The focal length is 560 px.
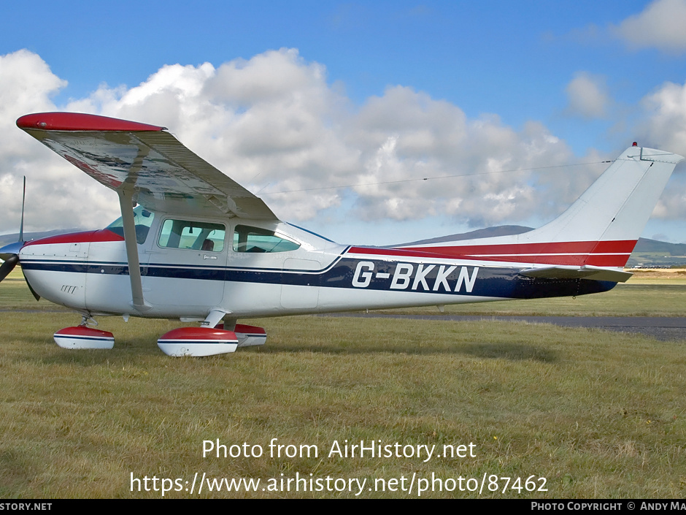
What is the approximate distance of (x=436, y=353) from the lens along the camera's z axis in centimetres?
928

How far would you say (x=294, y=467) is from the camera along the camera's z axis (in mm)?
3802

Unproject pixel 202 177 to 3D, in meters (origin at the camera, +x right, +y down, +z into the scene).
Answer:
(-1.76, -1.01, 7.01)

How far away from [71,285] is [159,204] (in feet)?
6.29

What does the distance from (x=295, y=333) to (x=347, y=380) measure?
211 inches

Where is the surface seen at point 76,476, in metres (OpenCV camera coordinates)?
(-1.64, 1.35, 3.44)

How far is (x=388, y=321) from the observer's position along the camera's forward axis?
1604cm

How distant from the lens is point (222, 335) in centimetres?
797

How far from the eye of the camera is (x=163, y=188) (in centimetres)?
761

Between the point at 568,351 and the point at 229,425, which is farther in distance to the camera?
the point at 568,351

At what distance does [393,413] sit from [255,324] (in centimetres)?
928

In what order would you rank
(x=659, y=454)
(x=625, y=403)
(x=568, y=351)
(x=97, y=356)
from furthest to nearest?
(x=568, y=351)
(x=97, y=356)
(x=625, y=403)
(x=659, y=454)

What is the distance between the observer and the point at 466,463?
3964mm

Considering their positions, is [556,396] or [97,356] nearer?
[556,396]

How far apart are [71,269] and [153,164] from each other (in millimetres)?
3041

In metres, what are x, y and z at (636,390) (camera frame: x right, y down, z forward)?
(3.47, 1.57, 6.65)

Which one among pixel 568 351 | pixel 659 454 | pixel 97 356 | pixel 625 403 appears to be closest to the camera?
pixel 659 454

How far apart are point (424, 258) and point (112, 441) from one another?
5544 millimetres

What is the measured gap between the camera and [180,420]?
4.82 metres

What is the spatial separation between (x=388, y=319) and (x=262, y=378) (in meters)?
10.1

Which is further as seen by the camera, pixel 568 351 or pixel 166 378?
pixel 568 351

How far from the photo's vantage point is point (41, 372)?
6.76 metres

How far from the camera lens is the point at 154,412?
510cm
